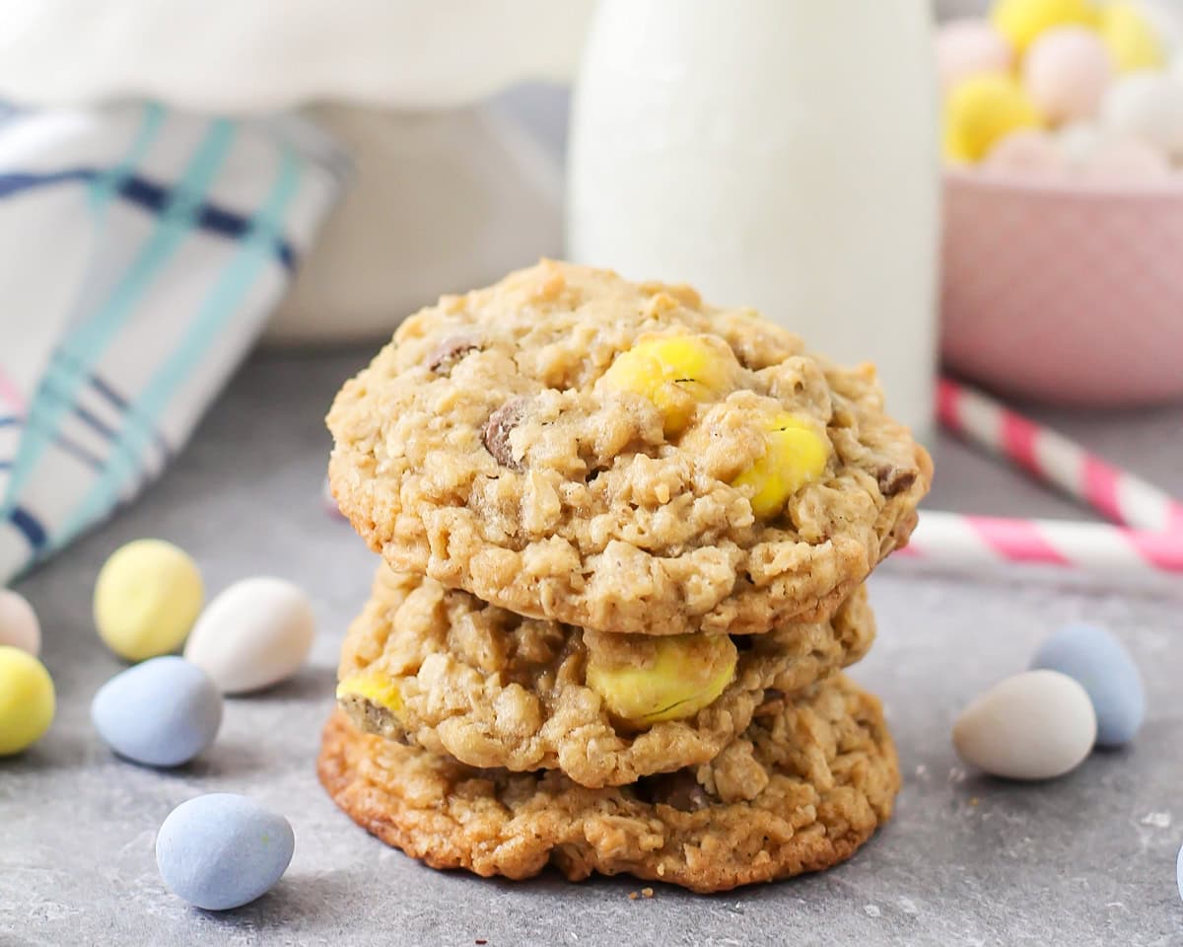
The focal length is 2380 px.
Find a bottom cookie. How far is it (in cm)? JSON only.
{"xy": [649, 818], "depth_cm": 33.8}
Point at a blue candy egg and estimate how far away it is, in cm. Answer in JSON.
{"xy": [223, 850], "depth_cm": 32.6}
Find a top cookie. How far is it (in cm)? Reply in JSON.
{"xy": [622, 460], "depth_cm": 33.2}
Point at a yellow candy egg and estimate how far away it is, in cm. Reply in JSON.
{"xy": [664, 679], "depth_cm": 32.7}
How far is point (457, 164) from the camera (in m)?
0.557
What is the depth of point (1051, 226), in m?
0.502
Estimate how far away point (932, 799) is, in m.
0.364
